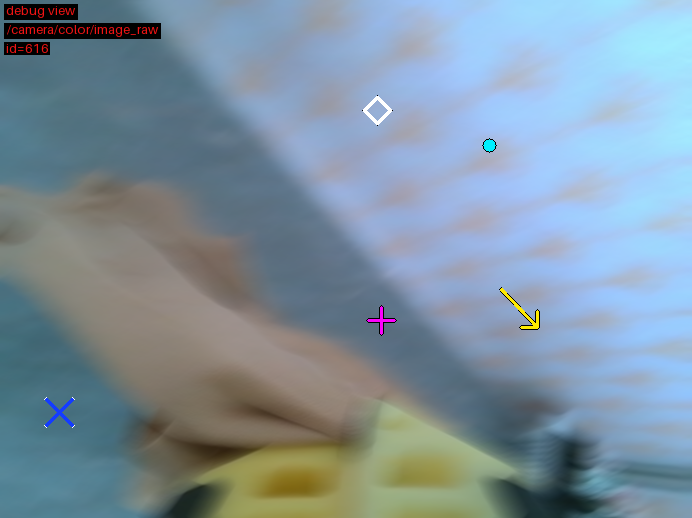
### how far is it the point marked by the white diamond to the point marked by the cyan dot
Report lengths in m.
0.122 metres

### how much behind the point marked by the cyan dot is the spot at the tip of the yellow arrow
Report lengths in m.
0.187 metres

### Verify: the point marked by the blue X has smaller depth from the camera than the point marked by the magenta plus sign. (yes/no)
yes

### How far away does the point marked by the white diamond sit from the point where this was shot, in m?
0.483 metres

